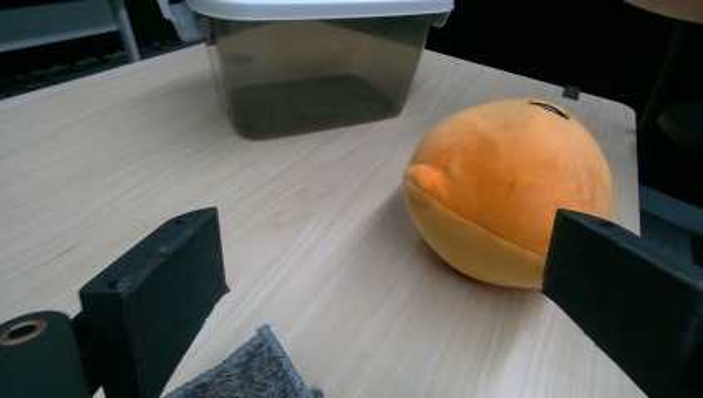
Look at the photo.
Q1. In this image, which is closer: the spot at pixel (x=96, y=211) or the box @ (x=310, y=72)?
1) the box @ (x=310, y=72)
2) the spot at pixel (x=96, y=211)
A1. 2)

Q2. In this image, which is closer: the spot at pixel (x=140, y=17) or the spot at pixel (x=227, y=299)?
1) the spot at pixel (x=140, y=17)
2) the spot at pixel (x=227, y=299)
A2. 2)

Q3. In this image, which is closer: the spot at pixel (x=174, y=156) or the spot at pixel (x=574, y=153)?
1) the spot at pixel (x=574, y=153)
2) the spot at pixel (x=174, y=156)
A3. 1)

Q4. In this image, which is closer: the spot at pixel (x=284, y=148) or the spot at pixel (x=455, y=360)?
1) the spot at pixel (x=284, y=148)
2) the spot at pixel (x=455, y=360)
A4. 2)

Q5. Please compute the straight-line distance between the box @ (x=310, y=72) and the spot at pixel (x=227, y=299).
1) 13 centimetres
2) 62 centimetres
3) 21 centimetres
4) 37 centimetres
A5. 3)

